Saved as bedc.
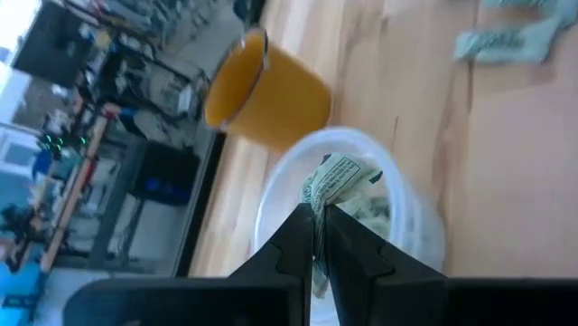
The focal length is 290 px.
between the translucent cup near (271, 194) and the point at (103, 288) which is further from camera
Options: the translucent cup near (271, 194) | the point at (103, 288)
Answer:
the translucent cup near (271, 194)
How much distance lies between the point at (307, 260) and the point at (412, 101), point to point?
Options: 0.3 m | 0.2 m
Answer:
0.2 m
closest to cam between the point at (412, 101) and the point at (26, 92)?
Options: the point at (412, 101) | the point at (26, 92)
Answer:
the point at (412, 101)
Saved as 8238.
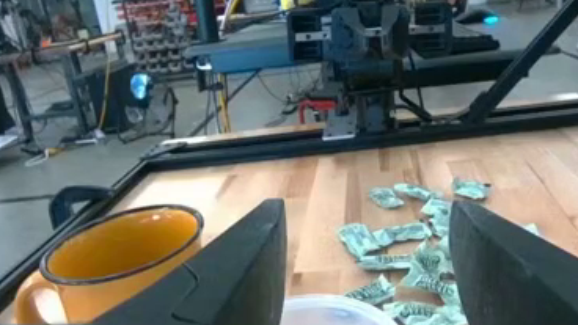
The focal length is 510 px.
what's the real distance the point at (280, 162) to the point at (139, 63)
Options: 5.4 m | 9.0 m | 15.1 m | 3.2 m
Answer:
3.2 m
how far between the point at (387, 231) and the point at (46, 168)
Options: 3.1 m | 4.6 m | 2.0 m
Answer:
3.1 m
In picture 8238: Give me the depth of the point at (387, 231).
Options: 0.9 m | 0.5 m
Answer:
0.5 m
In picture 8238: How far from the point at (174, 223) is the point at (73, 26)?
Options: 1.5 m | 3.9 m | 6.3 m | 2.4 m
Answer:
3.9 m
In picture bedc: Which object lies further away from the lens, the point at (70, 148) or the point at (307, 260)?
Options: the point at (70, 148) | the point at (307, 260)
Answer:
the point at (70, 148)
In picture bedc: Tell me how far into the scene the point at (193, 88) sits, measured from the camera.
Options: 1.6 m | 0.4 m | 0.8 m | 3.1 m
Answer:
3.1 m
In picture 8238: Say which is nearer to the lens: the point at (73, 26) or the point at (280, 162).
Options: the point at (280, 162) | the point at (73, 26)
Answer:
the point at (280, 162)
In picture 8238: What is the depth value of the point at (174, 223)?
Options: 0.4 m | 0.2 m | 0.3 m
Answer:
0.4 m
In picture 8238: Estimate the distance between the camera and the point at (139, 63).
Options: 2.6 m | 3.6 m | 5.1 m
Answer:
3.6 m
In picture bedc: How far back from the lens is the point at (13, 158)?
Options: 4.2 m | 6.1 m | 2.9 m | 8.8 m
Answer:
2.9 m
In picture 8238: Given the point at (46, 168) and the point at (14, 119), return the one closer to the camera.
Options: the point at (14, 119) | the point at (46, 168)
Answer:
the point at (46, 168)
